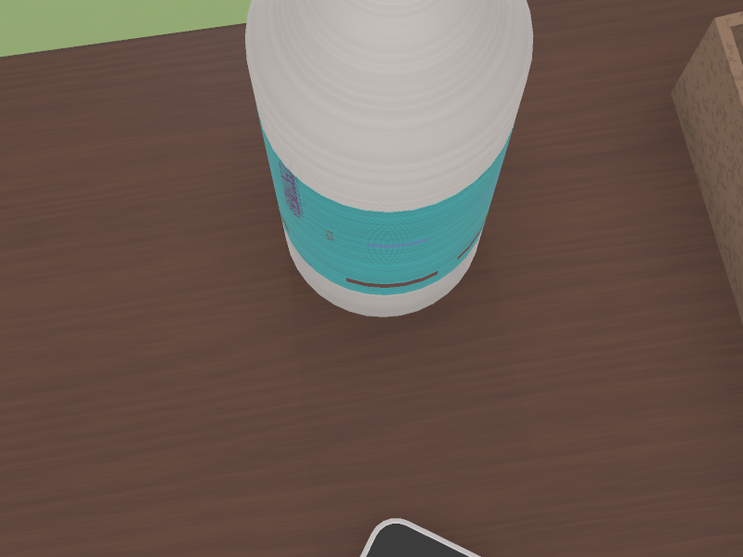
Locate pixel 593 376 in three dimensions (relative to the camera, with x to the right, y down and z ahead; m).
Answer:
(0.084, 0.037, 0.554)

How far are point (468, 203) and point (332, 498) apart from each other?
0.511 ft

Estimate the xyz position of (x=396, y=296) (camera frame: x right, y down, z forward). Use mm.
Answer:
(9, 6, 524)

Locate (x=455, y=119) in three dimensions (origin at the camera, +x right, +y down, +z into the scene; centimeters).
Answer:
(2.1, -4.0, 36.6)

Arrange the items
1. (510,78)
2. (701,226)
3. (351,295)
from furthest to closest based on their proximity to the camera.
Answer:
(701,226), (351,295), (510,78)

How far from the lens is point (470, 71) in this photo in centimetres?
35.8

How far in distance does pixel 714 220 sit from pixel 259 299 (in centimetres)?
17.7

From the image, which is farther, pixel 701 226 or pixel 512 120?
pixel 701 226

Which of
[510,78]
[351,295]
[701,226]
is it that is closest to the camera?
[510,78]

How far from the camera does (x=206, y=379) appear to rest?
553mm

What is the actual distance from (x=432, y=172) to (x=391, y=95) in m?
0.034

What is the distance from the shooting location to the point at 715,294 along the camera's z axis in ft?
1.841

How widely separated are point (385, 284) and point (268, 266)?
0.075 meters

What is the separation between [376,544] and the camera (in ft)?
1.744

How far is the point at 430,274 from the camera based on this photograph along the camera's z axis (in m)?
0.504

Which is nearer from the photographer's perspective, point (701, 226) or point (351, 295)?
point (351, 295)

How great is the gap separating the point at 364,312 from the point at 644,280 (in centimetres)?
10.8

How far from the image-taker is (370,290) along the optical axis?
20.21 inches

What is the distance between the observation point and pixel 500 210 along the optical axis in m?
0.568

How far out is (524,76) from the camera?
0.381 metres

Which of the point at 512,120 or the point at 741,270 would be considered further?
the point at 741,270

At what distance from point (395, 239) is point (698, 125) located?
16.7cm

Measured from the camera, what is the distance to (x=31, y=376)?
55.3cm
